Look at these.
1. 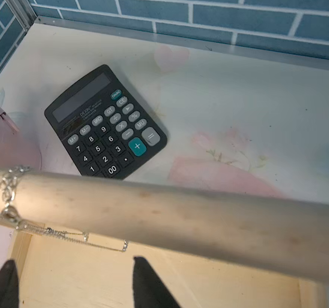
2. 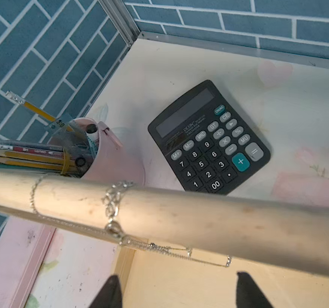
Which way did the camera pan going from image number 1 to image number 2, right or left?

left

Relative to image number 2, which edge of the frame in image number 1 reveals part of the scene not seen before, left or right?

right

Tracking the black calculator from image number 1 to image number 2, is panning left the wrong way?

yes

